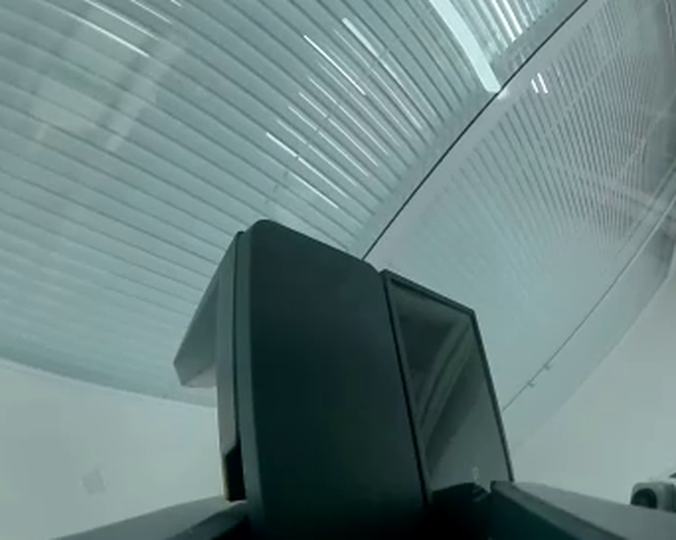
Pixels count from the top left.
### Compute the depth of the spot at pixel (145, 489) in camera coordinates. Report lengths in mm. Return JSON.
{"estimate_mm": 274}

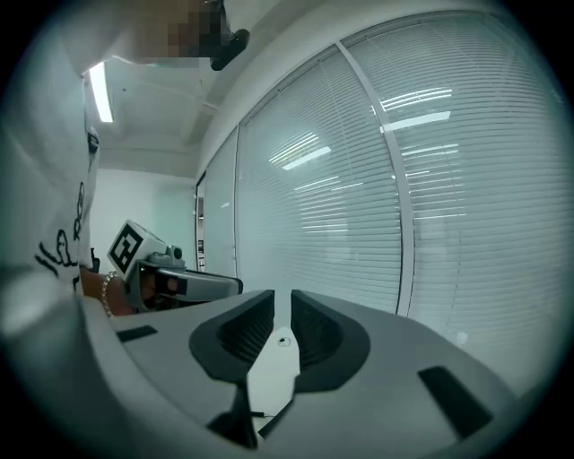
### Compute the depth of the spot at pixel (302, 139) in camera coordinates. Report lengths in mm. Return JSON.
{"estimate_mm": 632}

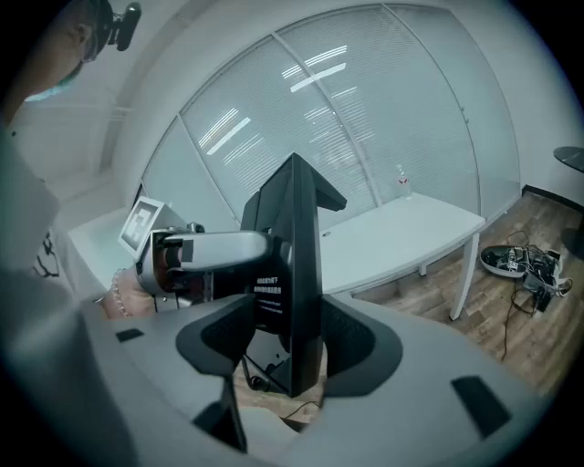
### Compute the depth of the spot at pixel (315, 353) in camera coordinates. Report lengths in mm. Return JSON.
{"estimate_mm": 92}

